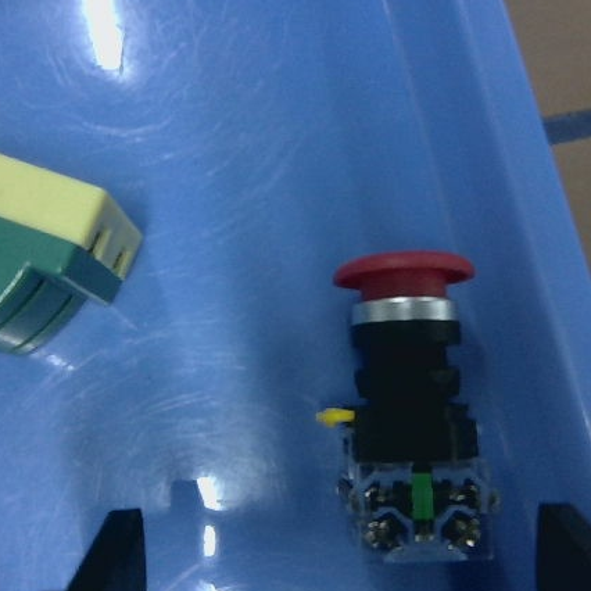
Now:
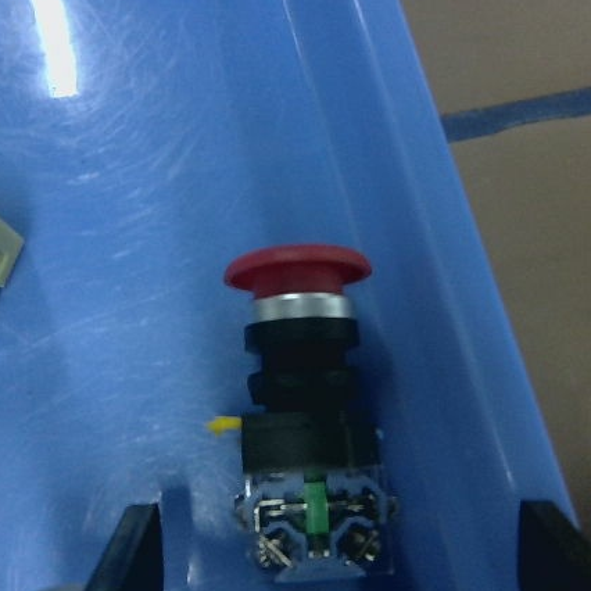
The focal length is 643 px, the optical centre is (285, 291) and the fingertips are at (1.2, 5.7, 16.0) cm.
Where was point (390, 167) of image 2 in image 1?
[493, 174]
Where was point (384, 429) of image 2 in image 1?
[483, 422]
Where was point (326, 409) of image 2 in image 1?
[431, 406]
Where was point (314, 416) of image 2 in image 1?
[420, 412]
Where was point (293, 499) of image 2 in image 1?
[401, 487]
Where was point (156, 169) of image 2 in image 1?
[263, 170]
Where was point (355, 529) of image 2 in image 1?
[458, 516]
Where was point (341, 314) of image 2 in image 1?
[445, 316]
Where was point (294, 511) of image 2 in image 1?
[402, 498]
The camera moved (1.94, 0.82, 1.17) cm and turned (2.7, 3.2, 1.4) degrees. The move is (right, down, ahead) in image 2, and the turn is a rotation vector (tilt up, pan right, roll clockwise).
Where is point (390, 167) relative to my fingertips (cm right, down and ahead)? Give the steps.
Match in image 1: (493, 174)
Lens distortion: small
Corrected for the turn = (493, 174) rotated by (-2.7, -3.2, -1.4) degrees = (450, 202)
Shift in x = 450 - 390 = 60 px
Pixels from centre = 450 - 285 = 165 px
Depth = (focal length × move right - pixels from centre × move ahead) / shift = (643 × 1.94 - 165 × 1.17) / 60 = (1247.42 - 193.05) / 60 = 1054.37 / 60 = 17.6 cm
Right of the camera = (x - centre x) × depth / focal length = (390 - 285) × 17.6 / 643 = 2.9 cm
Down from the camera = (y - centre y) × depth / focal length = (167 - 291) × 17.6 / 643 = -3.4 cm
From the fingertips = (right, down, depth) - fingertips = (2.9, -3.4, 17.6) - (1.2, 5.7, 16.0) = (1.7, -9.1, 1.6) cm
Would the fingertips close on that exact spot? no
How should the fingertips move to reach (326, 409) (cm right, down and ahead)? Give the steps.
Match in image 1: (431, 406)
Lens distortion: small
Corrected for the turn = (431, 406) rotated by (-2.7, -3.2, -1.4) degrees = (398, 433)
Shift in x = 398 - 326 = 72 px
Pixels from centre = 398 - 285 = 113 px
Depth = (focal length × move right - pixels from centre × move ahead) / shift = (643 × 1.94 - 113 × 1.17) / 72 = (1247.42 - 132.21) / 72 = 1115.21 / 72 = 15.5 cm
Right of the camera = (x - centre x) × depth / focal length = (326 - 285) × 15.5 / 643 = 1.0 cm
Down from the camera = (y - centre y) × depth / focal length = (409 - 291) × 15.5 / 643 = 2.8 cm
From the fingertips = (right, down, depth) - fingertips = (1.0, 2.8, 15.5) - (1.2, 5.7, 16.0) = (-0.2, -2.9, -0.5) cm
Would the fingertips close on that exact spot? no
